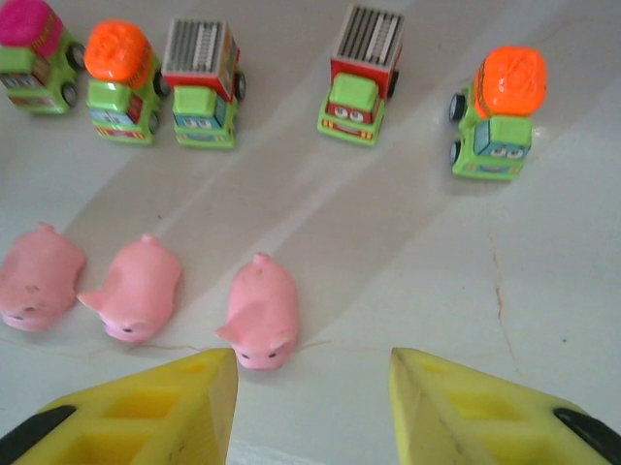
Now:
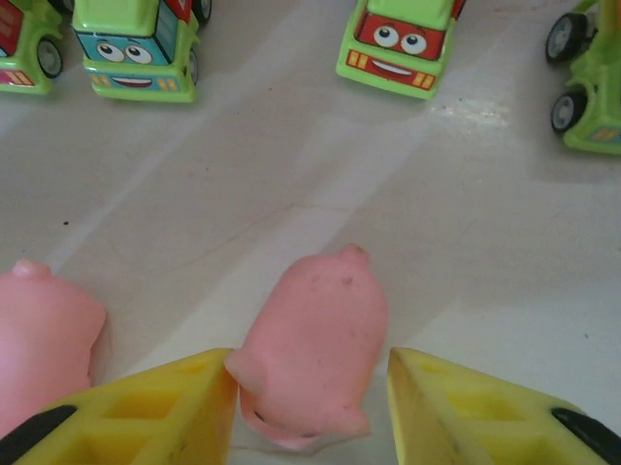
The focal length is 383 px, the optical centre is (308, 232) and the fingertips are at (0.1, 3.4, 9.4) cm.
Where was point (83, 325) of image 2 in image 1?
[172, 272]
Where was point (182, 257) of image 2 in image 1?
[225, 237]
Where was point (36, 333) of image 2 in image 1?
[152, 271]
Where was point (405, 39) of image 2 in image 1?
[351, 114]
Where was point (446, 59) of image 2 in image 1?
[380, 123]
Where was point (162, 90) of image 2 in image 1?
[216, 141]
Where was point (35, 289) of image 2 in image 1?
[152, 249]
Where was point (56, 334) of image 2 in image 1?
[161, 273]
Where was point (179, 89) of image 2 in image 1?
[225, 140]
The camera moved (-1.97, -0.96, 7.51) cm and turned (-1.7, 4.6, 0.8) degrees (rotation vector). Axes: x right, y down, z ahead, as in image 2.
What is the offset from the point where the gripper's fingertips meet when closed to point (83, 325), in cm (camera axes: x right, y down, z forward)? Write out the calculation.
In image 1: (172, 272)
Lens distortion: small
With the camera's turn undone = (172, 272) rotated by (1.7, -4.6, -0.8) degrees = (137, 264)
Parallax in y = 264 − 325 = -61 px
Pixels from centre = 264 − 232 = 32 px
Depth = (focal length × move down − pixels from centre × move ahead) ÷ parallax = (383 × (-0.96) − 32 × 7.51) ÷ (-61) = (-367.68 − 240.32) ÷ (-61) = -608 ÷ (-61) = 10.0 cm
Right of the camera = (x − centre x) × depth ÷ focal length = (83 − 308) × 10.0 ÷ 383 = -5.9 cm
Down from the camera = (y − centre y) × depth ÷ focal length = (325 − 232) × 10.0 ÷ 383 = 2.4 cm
From the fingertips = (right, down, depth) − fingertips = (-5.9, 2.4, 10.0) − (0.1, 3.4, 9.4) = (-6.0, -1.0, 0.6) cm
Would closing now pinch that exact spot? no
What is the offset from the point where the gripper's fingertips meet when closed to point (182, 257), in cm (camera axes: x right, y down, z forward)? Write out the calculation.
In image 1: (225, 237)
Lens distortion: small
With the camera's turn undone = (225, 237) rotated by (1.7, -4.6, -0.8) degrees = (192, 227)
Parallax in y = 227 − 257 = -30 px
Pixels from centre = 227 − 232 = -5 px
Depth = (focal length × move down − pixels from centre × move ahead) ÷ parallax = (383 × (-0.96) − (-5) × 7.51) ÷ (-30) = (-367.68 − (-37.55)) ÷ (-30) = -330.13 ÷ (-30) = 11.0 cm
Right of the camera = (x − centre x) × depth ÷ focal length = (182 − 308) × 11.0 ÷ 383 = -3.6 cm
Down from the camera = (y − centre y) × depth ÷ focal length = (257 − 232) × 11.0 ÷ 383 = 0.7 cm
From the fingertips = (right, down, depth) − fingertips = (-3.6, 0.7, 11.0) − (0.1, 3.4, 9.4) = (-3.7, -2.7, 1.6) cm
Would closing now pinch that exact spot? no
